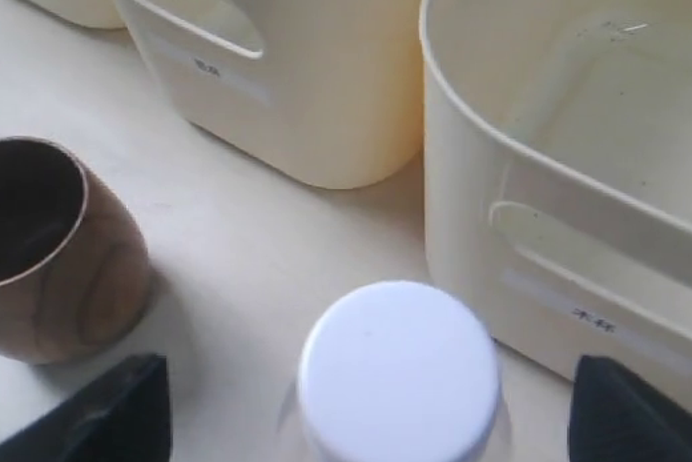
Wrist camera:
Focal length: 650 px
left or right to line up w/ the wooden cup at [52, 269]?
left
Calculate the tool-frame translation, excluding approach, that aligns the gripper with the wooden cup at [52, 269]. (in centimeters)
11.1 centimeters to the left, 2.2 centimeters down
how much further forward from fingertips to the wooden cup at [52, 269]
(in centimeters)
roughly 10.9 centimeters
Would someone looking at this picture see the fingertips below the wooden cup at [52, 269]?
yes
